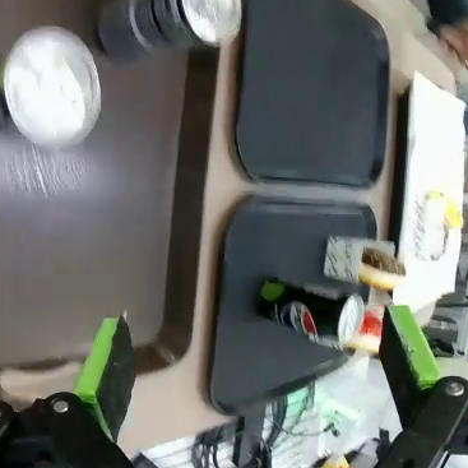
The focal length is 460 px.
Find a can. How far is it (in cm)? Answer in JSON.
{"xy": [328, 315], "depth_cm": 46.4}
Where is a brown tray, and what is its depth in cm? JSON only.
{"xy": [8, 242], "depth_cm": 31.1}
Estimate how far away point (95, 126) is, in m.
0.35
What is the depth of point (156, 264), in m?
0.42
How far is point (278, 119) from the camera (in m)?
0.53
